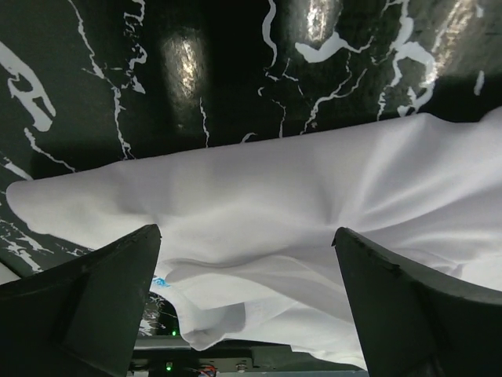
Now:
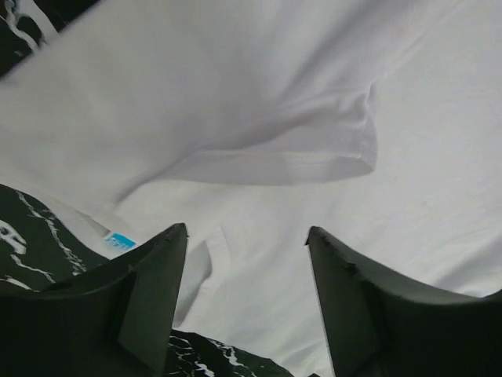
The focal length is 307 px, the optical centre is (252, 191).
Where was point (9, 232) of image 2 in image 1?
[29, 88]
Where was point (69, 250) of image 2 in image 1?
[129, 146]
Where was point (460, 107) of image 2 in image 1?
out of view
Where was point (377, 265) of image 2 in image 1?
on the gripper
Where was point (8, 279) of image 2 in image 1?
[5, 163]
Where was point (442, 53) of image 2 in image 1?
out of view
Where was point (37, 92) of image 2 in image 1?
out of view
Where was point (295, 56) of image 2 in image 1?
out of view
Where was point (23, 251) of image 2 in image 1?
[46, 128]
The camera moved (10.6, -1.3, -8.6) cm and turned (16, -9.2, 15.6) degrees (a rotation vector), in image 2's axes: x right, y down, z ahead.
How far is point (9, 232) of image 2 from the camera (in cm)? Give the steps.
Same point in image 1: (29, 88)
Lens distortion: small
With the camera's turn undone = (29, 88) rotated by (-16, 9.2, -15.6) degrees = (95, 231)
Shift in x = 95 - 9 = 86 px
Pixels from centre = 95 - 252 = -157 px
Depth = (focal length * move right - pixels from centre * move ahead) / shift = (307 * 10.6 - (-157) * (-8.6)) / 86 = (3254.2 - 1350.2) / 86 = 1904 / 86 = 22.1 cm
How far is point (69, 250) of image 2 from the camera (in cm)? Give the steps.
Same point in image 1: (129, 146)
Lens distortion: small
With the camera's turn undone = (129, 146) rotated by (-16, 9.2, -15.6) degrees = (186, 259)
Shift in x = 186 - 69 = 117 px
Pixels from centre = 186 - 252 = -66 px
Depth = (focal length * move right - pixels from centre * move ahead) / shift = (307 * 10.6 - (-66) * (-8.6)) / 117 = (3254.2 - 567.6) / 117 = 2686.6 / 117 = 23.0 cm
